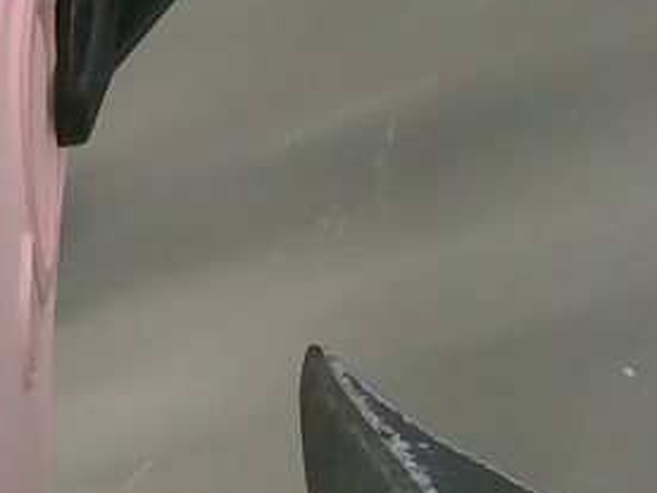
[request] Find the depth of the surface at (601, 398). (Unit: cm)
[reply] 37.4 centimetres
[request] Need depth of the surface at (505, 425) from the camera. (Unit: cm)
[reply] 38.0 centimetres
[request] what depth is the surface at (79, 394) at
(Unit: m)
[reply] 0.467 metres
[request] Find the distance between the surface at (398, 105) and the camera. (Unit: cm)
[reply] 51.6 centimetres
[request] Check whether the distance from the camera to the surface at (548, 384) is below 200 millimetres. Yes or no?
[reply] no
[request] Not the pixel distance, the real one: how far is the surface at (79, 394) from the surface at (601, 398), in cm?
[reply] 24.8 centimetres
